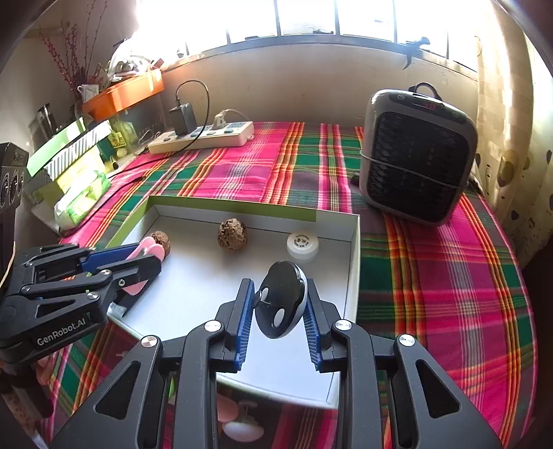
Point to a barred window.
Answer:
[339, 17]

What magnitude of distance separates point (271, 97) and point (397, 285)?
0.512 metres

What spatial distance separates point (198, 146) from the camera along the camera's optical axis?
393mm

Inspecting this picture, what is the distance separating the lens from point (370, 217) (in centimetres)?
21.6

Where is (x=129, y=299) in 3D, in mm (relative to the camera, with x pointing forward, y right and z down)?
(159, -137, 64)

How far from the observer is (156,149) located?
1.381 feet

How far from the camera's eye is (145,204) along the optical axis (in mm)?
228

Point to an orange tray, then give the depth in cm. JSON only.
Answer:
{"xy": [124, 92], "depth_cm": 35.1}

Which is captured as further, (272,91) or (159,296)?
(272,91)

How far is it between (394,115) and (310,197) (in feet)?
0.449

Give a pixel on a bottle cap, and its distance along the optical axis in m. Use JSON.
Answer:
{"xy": [302, 243], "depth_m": 0.176}

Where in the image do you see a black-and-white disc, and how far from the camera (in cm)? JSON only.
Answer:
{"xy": [282, 300], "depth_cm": 9.9}

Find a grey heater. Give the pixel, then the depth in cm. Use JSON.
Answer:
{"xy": [418, 155], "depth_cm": 15.1}

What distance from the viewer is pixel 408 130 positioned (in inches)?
5.67

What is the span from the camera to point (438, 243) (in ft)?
0.597

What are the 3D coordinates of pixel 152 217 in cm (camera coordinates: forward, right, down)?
(24.1, -15.7, -1.9)

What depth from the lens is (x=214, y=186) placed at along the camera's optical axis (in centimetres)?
28.4

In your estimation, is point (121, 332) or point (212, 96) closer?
point (121, 332)

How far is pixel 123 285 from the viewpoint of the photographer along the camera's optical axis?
111mm

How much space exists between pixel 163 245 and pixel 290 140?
11.50 inches

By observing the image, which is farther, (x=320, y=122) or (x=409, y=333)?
(x=320, y=122)

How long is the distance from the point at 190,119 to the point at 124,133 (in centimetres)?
24.3
